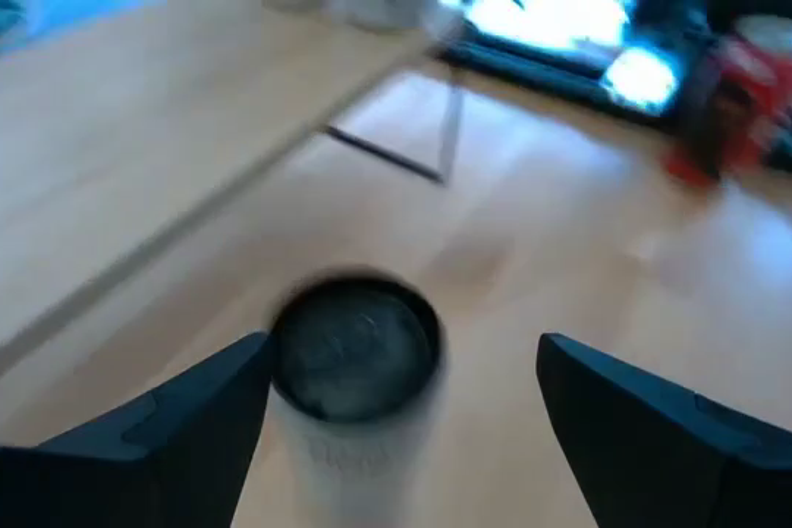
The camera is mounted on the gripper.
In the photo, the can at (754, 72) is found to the right of the gripper.
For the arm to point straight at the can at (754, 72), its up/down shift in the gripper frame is 0.073 metres up.
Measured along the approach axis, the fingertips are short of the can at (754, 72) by 0.275 metres.
